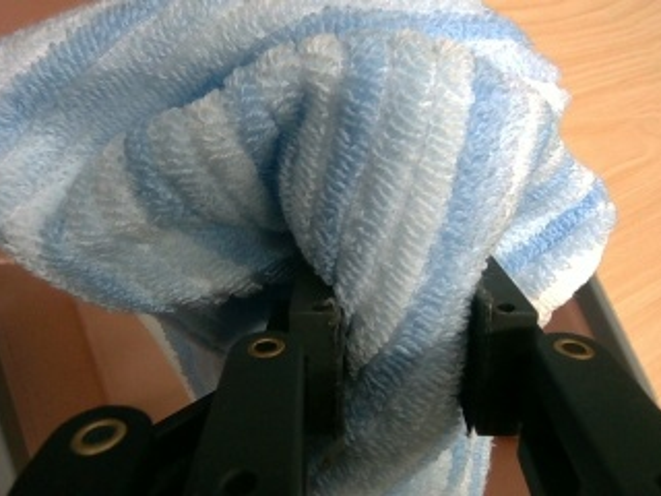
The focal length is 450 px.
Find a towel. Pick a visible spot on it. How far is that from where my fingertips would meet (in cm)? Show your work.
Where the fingertips would meet: pixel (391, 278), depth ~ 11.4 cm
Towel: pixel (205, 143), depth ~ 7.9 cm
Forward = object depth - fingertip depth = 7.9 - 11.4 = -3.5 cm
Right of the fingertips ~ -3.6 cm
Down from the fingertips ~ -2.6 cm
Straight-line distance = sqrt(forward**2 + right**2 + down**2) = sqrt((-3.5)**2 + (-3.6)**2 + (-2.6)**2) = 5.7 cm
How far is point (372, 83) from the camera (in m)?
0.074
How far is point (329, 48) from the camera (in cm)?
7.7
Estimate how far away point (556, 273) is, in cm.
9.9
